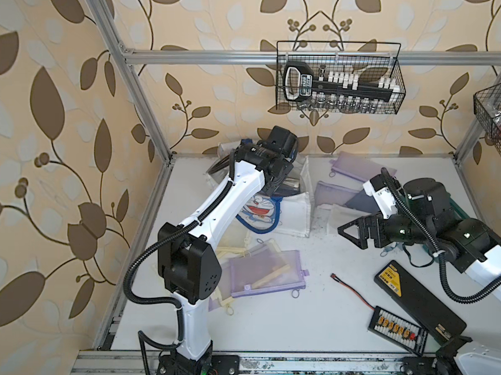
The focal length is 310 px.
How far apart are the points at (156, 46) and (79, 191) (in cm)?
47.7
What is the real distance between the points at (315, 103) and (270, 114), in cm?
25.2
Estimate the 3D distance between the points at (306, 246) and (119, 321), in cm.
56.7
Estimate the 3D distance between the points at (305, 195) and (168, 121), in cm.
65.8
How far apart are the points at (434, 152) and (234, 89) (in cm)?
82.9
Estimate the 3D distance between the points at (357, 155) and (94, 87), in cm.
90.9
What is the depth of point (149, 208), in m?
1.139
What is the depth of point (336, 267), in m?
0.933
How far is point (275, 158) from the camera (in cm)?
62.6
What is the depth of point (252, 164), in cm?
59.6
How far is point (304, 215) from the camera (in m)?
0.923
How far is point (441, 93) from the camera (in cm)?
105.2
